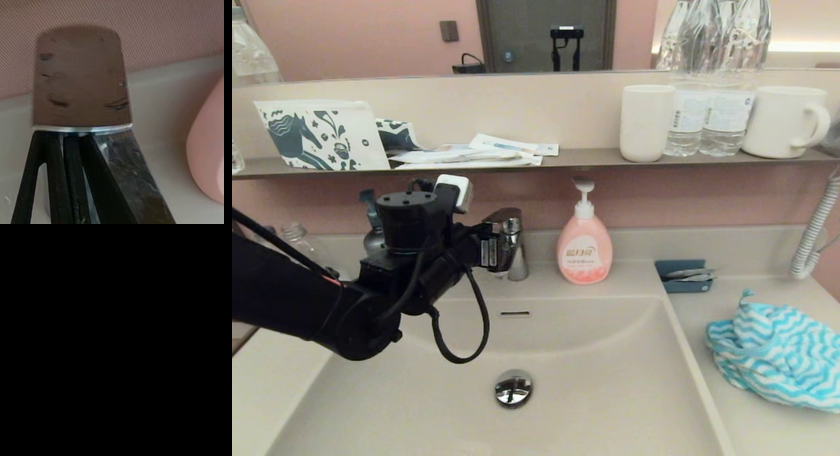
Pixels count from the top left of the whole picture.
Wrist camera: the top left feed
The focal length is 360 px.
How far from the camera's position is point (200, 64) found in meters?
0.289

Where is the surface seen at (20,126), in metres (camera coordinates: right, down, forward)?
(-0.065, 0.010, 0.246)

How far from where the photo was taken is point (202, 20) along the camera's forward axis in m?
0.267

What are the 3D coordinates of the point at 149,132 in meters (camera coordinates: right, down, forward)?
(0.028, 0.017, 0.305)

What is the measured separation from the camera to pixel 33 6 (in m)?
0.205

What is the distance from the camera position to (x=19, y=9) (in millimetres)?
202

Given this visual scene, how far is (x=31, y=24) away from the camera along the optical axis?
0.212m

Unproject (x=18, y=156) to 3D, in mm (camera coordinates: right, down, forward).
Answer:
(-70, 33, 260)

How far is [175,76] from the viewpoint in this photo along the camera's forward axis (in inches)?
11.06

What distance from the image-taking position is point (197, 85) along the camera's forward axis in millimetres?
294

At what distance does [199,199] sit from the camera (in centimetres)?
29.5

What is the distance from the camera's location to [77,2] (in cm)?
21.6

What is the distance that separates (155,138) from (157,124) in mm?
17

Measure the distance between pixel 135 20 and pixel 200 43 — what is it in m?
0.060
